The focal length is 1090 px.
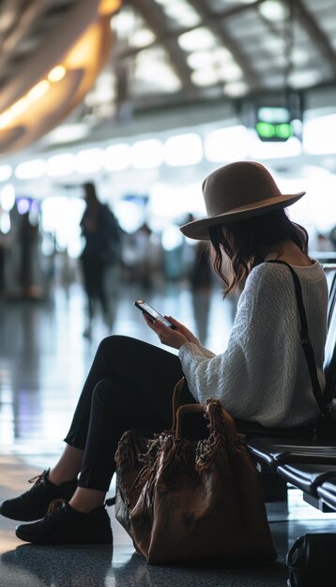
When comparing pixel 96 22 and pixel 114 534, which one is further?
pixel 96 22

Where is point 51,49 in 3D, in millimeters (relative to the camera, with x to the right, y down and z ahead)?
(-2742, -5737, 25656)

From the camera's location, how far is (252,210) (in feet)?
10.1

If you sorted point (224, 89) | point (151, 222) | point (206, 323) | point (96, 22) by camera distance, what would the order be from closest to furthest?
point (206, 323) < point (96, 22) < point (224, 89) < point (151, 222)

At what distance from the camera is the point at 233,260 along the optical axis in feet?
10.4

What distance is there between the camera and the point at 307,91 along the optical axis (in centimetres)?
2719

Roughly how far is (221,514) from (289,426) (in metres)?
0.36

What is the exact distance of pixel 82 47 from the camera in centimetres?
2456

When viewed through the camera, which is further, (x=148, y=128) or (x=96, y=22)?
(x=148, y=128)

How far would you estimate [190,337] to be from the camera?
3264 millimetres

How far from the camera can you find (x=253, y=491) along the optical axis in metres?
2.85

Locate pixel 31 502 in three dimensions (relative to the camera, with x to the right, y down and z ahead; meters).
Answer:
(-0.43, 0.66, 3.45)

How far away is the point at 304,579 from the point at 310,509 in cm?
135

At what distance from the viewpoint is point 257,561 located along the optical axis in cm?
302

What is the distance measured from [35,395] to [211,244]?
3.91m

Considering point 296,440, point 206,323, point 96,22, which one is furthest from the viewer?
point 96,22

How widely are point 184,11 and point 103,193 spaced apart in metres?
11.6

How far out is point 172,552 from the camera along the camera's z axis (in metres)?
2.93

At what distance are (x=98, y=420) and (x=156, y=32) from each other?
2648cm

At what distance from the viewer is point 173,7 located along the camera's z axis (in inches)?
1089

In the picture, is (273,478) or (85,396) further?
(273,478)

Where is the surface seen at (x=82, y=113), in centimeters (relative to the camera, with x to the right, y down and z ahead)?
(-239, -499, 3038)

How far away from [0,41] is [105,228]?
14.2m
